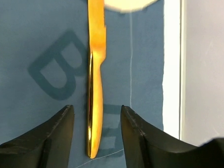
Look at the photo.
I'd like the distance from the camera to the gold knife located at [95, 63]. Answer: 0.188 m
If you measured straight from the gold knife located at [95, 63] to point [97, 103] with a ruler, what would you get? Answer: 0.039 m
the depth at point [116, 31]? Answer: 0.201 m
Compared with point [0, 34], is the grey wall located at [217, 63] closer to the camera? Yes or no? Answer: no
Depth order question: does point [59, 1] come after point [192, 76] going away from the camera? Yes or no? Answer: no
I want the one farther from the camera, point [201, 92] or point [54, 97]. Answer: point [201, 92]
